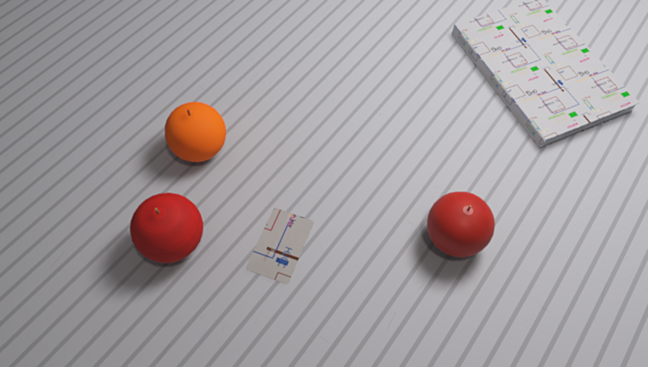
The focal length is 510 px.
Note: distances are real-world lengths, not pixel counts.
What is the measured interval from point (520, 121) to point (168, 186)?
47.9 centimetres

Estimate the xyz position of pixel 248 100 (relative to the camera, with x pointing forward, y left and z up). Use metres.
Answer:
(0.724, 0.106, 0.117)

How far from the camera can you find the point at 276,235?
2.037 ft

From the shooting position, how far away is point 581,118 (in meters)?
0.688

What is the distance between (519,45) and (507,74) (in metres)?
0.062

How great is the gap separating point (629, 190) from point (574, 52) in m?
0.221

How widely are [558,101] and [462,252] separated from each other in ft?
0.934

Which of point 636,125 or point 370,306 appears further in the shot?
point 636,125

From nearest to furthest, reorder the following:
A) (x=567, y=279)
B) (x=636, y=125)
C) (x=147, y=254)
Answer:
(x=147, y=254) → (x=567, y=279) → (x=636, y=125)

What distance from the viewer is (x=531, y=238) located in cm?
62.3

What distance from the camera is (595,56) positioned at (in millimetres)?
743

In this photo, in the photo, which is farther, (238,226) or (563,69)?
(563,69)

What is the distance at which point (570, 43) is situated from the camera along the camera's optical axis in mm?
756

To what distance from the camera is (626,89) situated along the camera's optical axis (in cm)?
71.4

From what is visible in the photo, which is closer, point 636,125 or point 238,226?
point 238,226

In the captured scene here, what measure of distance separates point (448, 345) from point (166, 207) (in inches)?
13.44

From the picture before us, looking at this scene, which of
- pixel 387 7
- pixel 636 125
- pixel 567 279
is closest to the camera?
pixel 567 279

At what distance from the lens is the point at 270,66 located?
2.478 ft

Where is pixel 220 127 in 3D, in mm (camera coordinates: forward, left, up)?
(639, 129, 70)

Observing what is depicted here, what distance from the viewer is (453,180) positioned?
663mm

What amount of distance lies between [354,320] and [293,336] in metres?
0.070

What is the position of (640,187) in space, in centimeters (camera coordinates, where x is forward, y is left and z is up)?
(66.0, -40.7, -0.5)

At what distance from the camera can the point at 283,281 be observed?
0.592m
